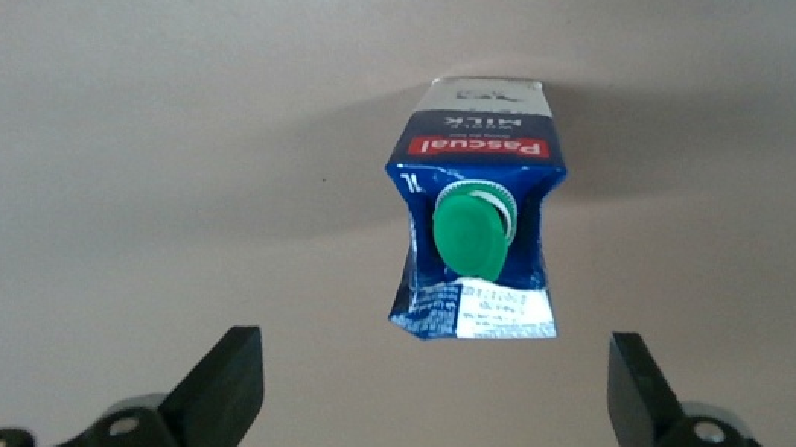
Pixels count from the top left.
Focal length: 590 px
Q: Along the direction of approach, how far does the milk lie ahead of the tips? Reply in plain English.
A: 4.6 centimeters.
